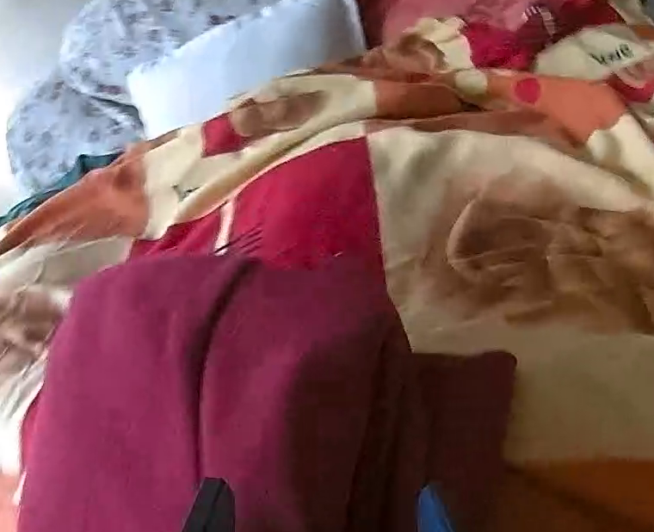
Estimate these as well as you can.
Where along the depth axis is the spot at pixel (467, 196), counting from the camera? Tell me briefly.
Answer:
Close to 13.9 inches.
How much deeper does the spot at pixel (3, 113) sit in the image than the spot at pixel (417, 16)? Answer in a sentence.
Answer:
The gap is 20.4 inches.
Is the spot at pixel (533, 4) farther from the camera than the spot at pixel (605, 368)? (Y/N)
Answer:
Y
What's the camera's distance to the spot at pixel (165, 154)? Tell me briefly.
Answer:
Depth: 21.3 inches.
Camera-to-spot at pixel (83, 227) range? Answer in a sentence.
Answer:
The camera is 21.5 inches from the spot at pixel (83, 227).
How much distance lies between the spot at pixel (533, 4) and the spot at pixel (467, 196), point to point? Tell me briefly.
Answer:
Straight line: 17.2 inches.
